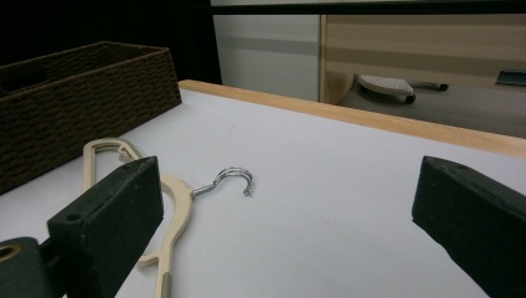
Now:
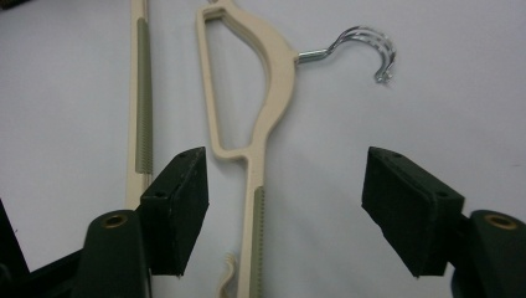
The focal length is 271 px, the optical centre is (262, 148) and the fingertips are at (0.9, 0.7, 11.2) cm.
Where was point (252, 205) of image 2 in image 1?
[161, 287]
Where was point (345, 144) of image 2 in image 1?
[228, 237]
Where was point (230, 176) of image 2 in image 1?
[149, 276]
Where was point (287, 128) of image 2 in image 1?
[189, 235]
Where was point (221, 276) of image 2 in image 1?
out of view
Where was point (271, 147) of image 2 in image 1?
[177, 248]
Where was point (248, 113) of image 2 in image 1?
[161, 230]
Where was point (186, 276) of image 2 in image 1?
out of view
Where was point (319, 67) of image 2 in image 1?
[208, 195]
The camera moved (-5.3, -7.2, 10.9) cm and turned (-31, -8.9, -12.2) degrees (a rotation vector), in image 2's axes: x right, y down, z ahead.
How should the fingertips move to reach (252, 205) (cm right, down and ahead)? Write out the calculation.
Same point in image 1: (161, 287)
Lens distortion: small
With the camera's turn undone = (161, 287) rotated by (31, 8.9, 12.2) degrees = (205, 112)
Shift in y = 112 − 205 = -93 px
Pixels from centre = 112 − 148 = -36 px
Depth = (focal length × move down − pixels from centre × move ahead) / shift = (271 × (-7.2) − (-36) × 10.9) / (-93) = (-1951.2 − (-392.4)) / (-93) = -1558.8 / (-93) = 16.8 cm
Right of the camera = (x − centre x) × depth / focal length = (252 − 262) × 16.8 / 271 = -0.6 cm
Down from the camera = (y − centre y) × depth / focal length = (205 − 148) × 16.8 / 271 = 3.5 cm
Offset = (right, down, depth) − fingertips = (-0.6, 3.5, 16.8) − (0.9, 0.7, 11.2) = (-1.5, 2.8, 5.6) cm
Between the fingers? no
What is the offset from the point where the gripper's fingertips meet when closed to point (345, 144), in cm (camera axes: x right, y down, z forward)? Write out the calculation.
Same point in image 1: (228, 237)
Lens distortion: small
With the camera's turn undone = (228, 237) rotated by (31, 8.9, 12.2) degrees = (269, 83)
Shift in x = 269 − 345 = -76 px
Pixels from centre = 269 − 262 = 7 px
Depth = (focal length × move right − pixels from centre × move ahead) / shift = (271 × (-5.3) − 7 × 10.9) / (-76) = (-1436.3 − 76.3) / (-76) = -1512.6 / (-76) = 19.9 cm
Right of the camera = (x − centre x) × depth / focal length = (345 − 262) × 19.9 / 271 = 6.1 cm
Down from the camera = (y − centre y) × depth / focal length = (144 − 148) × 19.9 / 271 = -0.3 cm
Offset = (right, down, depth) − fingertips = (6.1, -0.3, 19.9) − (0.9, 0.7, 11.2) = (5.2, -1.0, 8.7) cm
Between the fingers? no
